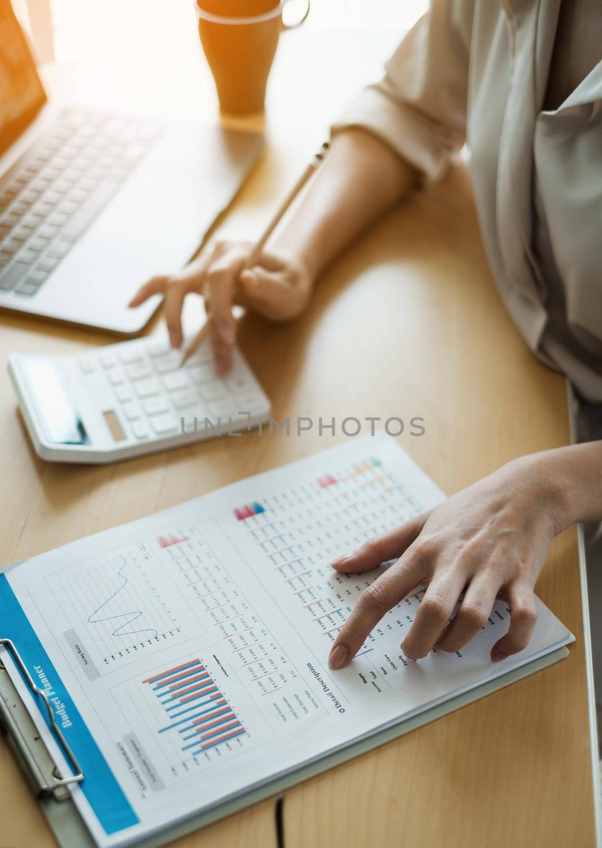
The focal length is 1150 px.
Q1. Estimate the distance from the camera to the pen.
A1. Somewhere near 32.3 inches.

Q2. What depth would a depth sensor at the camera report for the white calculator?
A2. Roughly 29.8 inches.

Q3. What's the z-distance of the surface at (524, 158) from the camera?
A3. It's roughly 31.1 inches from the lens.

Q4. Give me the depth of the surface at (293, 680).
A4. The depth is 24.6 inches.

